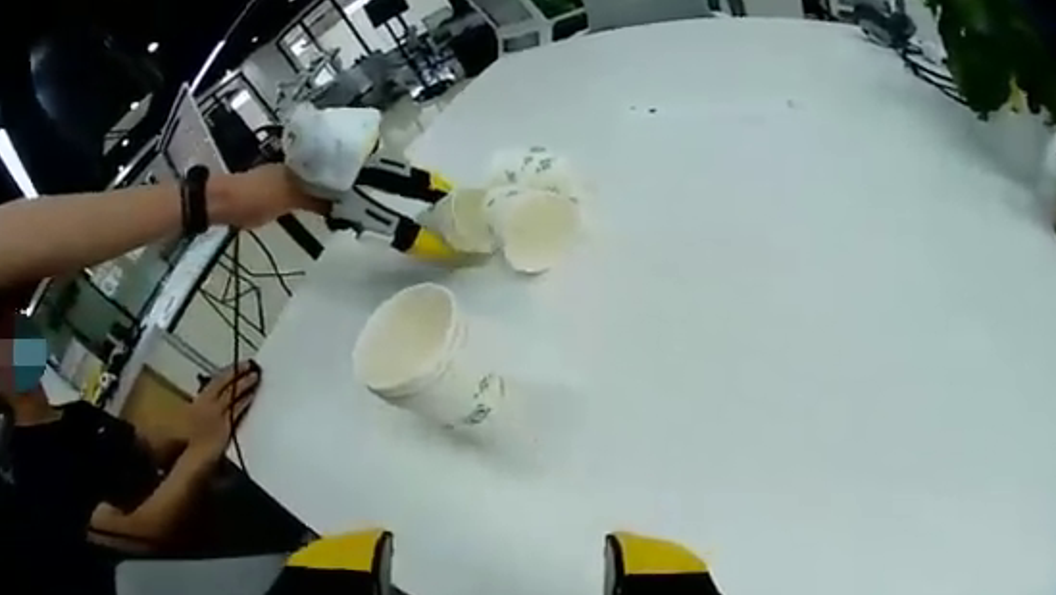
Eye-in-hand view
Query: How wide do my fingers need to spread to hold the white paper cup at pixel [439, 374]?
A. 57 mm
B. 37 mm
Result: A.
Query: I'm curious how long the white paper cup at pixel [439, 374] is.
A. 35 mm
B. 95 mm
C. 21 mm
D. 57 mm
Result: B.
